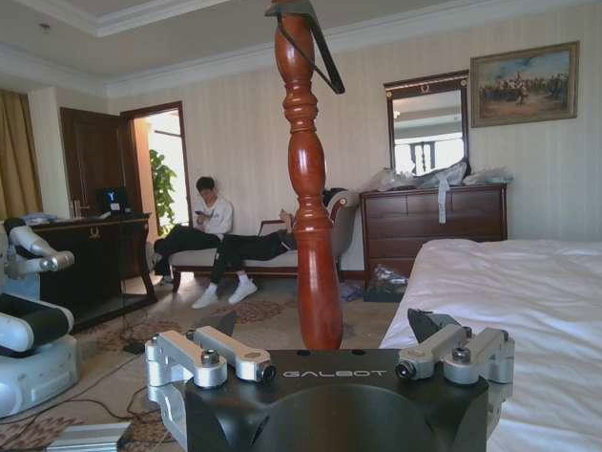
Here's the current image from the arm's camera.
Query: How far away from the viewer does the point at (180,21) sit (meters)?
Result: Somewhere near 3.302 meters.
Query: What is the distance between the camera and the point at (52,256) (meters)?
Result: Depth: 1.942 meters.
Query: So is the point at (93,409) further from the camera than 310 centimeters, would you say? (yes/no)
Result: No.
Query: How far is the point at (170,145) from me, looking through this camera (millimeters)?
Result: Close to 4922 millimeters.
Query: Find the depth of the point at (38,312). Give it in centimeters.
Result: About 171.0 centimeters from the camera.
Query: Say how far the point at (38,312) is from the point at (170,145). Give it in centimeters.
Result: Best guess: 355.6 centimeters.
